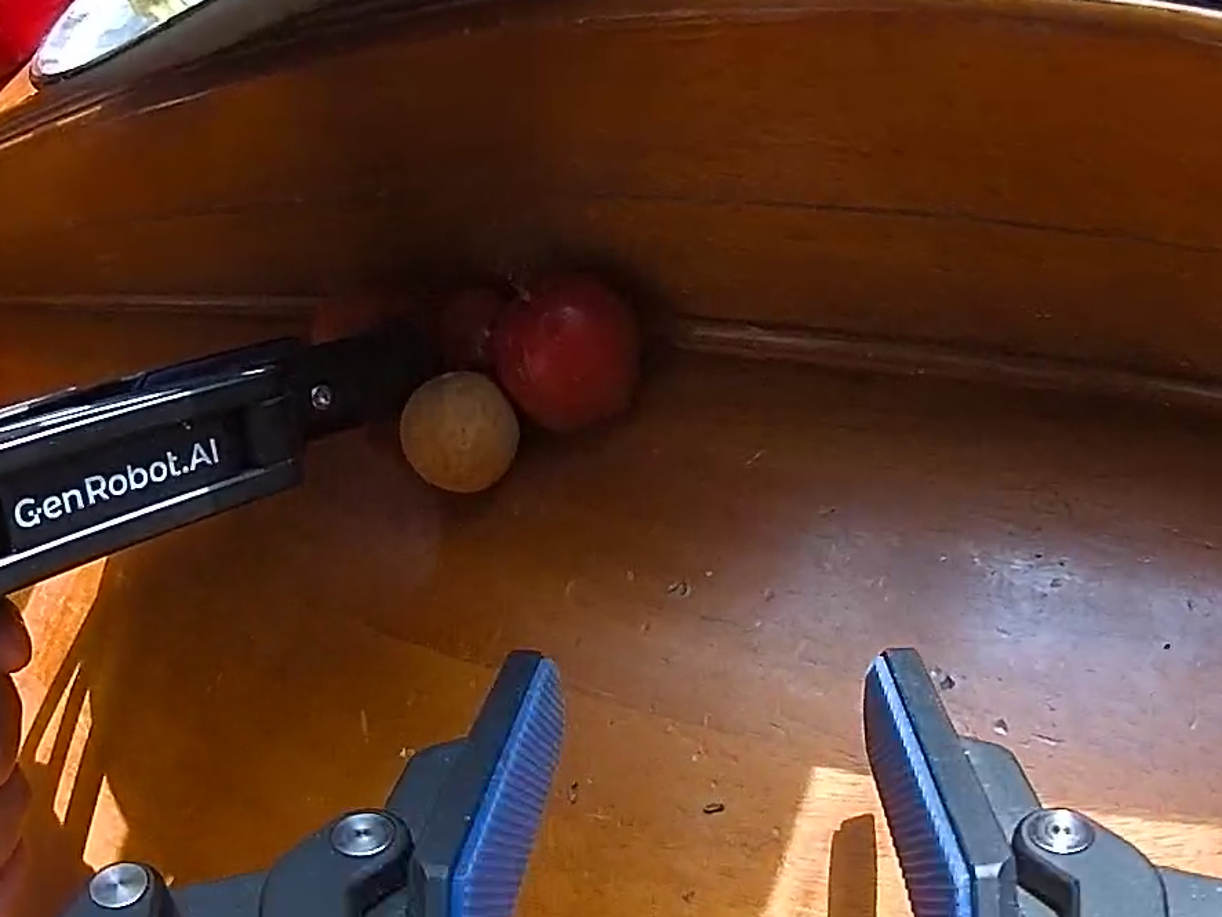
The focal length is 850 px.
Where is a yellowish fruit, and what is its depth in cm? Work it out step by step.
Position in the image: (457, 428)
Endpoints: (422, 385), (497, 482)
Size in the image = √((497 − 422)² + (482 − 385)²) = 123 px
Physical size ≈ 2.6 cm
Distance from the camera = focal length × physical size / size in the image = 850 × 2.6 / 123 = 18.0 cm
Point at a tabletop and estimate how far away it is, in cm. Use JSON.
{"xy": [995, 603], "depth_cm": 14.8}
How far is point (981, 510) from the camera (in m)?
0.16
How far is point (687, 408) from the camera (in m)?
0.18
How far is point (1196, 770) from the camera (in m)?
0.12
